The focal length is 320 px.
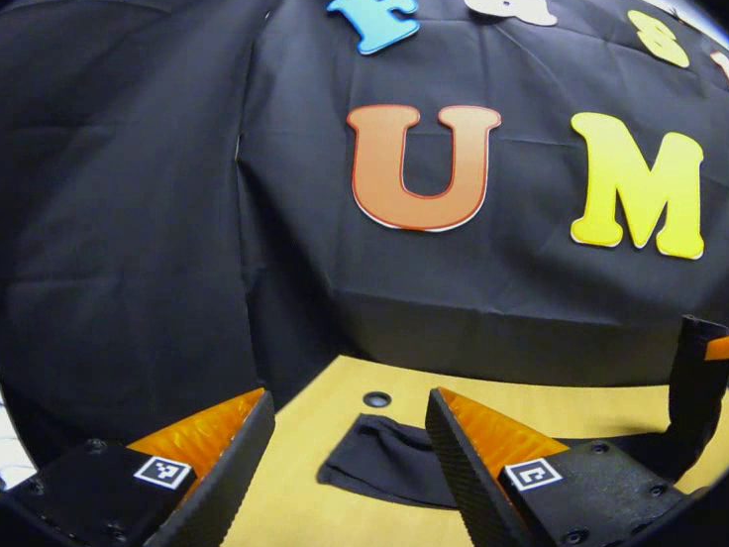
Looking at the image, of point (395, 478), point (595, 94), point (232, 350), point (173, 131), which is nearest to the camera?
point (395, 478)

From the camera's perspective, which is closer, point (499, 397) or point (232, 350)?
point (499, 397)

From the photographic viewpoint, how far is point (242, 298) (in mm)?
710

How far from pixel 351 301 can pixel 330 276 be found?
7.2 centimetres

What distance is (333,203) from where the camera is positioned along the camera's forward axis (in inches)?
24.70

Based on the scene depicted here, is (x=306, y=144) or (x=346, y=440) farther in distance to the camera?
(x=306, y=144)

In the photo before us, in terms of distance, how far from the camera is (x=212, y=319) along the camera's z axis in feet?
2.181

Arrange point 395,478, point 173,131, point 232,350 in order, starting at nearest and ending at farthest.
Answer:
1. point 395,478
2. point 173,131
3. point 232,350

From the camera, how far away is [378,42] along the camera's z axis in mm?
541

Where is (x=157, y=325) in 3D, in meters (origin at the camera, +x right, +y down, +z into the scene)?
(-0.447, 0.129, 0.574)

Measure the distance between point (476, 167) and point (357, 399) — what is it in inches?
20.48

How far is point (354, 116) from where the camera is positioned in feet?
1.926

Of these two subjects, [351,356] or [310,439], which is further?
[351,356]

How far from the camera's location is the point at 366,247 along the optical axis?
0.615m

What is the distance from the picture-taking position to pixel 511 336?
0.543 meters

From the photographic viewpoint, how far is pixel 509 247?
0.523 m

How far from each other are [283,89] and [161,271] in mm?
536

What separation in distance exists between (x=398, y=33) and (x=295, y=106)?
0.315 metres

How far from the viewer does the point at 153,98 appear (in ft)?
1.515

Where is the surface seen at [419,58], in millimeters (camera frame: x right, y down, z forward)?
(119, -517, 521)

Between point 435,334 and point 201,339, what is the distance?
51.9cm

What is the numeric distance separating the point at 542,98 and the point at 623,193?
254 millimetres

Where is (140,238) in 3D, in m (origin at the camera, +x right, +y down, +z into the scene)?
(-0.455, -0.080, 0.524)
